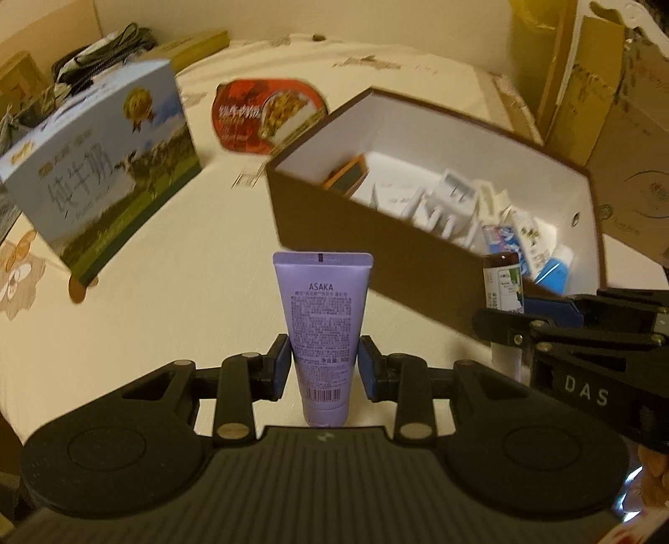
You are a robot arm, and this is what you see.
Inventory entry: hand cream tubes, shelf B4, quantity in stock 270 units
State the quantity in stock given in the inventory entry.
The quantity in stock is 270 units.
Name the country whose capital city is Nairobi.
Nairobi is the capital of Kenya.
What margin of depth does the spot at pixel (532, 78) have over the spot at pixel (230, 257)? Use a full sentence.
Along the viewing axis, the spot at pixel (532, 78) lies beyond the spot at pixel (230, 257) by 14.6 in.
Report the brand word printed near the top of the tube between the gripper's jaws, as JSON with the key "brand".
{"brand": "ASAKA"}
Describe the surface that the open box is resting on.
A cream cloth with printed brown animals
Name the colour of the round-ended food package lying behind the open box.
Mostly red
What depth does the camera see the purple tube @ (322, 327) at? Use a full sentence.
Looking through the camera, the purple tube @ (322, 327) is about 5.5 in away.
